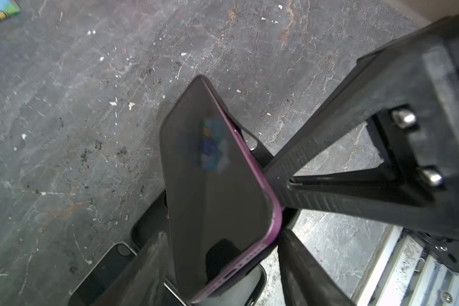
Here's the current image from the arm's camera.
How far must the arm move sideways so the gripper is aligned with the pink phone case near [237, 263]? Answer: Right 0.007 meters
